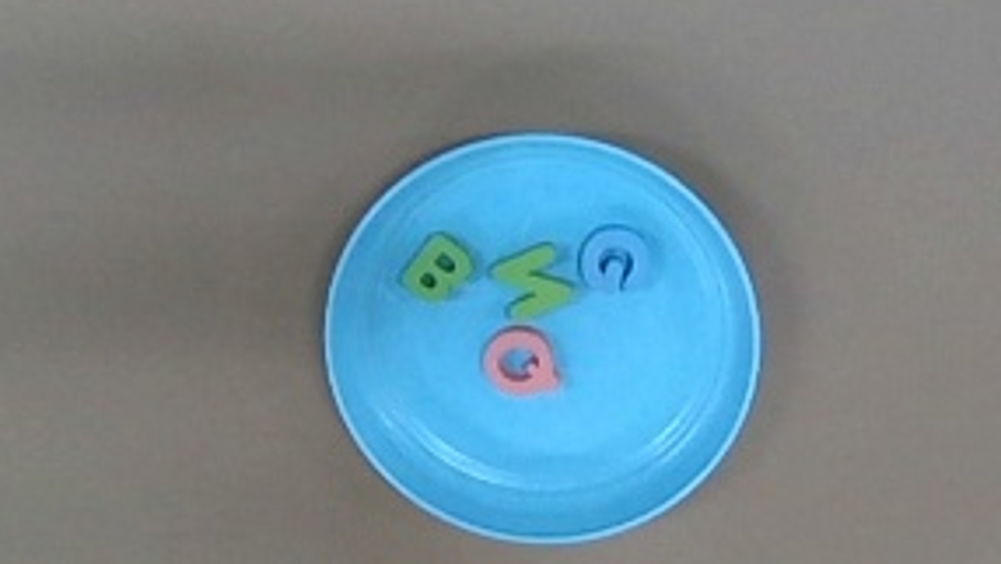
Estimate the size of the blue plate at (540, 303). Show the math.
Physical size ≈ 19.6 cm
Opposite edges: (327, 338), (757, 338)
Size in the image = 757 − 327 = 430 px
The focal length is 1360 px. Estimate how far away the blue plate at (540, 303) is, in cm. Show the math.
Depth = focal length × physical size / size in the image = 1360 × 19.6 / 430 = 62.0 cm
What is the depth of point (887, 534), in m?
0.653
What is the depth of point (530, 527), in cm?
63.9
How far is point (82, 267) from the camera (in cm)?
64.1
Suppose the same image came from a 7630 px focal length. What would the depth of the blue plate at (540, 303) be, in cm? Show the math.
Depth = focal length × physical size / size in the image = 7630 × 19.6 / 430 = 347.8 cm
